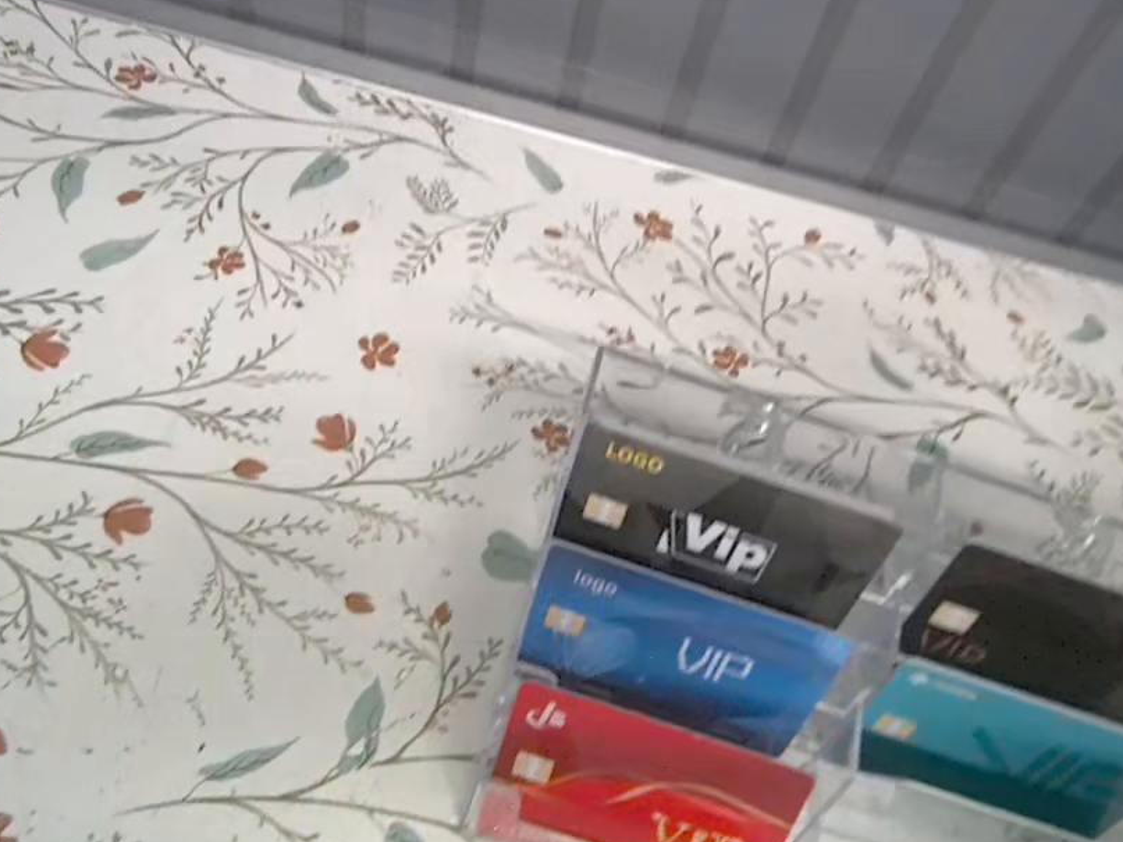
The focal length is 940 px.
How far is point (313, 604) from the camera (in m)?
0.307
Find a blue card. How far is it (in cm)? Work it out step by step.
Position in the image: (639, 639)
Edges: (532, 604), (821, 699)
Size in pixels = sqrt((821 - 532)^2 + (699 - 604)^2) = 304 px
Actual size: about 8.6 cm
Distance from the camera = focal length * actual size / size in pixels = 940 * 8.6 / 304 = 26.6 cm
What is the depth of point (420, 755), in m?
0.290
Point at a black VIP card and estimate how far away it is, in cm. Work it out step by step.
Position in the image: (686, 517)
Edges: (569, 476), (872, 577)
Size in pixels = sqrt((872 - 569)^2 + (577 - 476)^2) = 319 px
Actual size: about 8.7 cm
Distance from the camera = focal length * actual size / size in pixels = 940 * 8.7 / 319 = 25.6 cm
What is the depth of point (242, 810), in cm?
27.2
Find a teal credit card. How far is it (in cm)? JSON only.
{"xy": [965, 738], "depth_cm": 26.5}
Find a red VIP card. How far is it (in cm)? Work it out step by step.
Position in the image: (629, 784)
Edges: (504, 742), (788, 836)
Size in pixels = sqrt((788 - 504)^2 + (836 - 742)^2) = 299 px
Actual size: about 8.4 cm
Distance from the camera = focal length * actual size / size in pixels = 940 * 8.4 / 299 = 26.4 cm
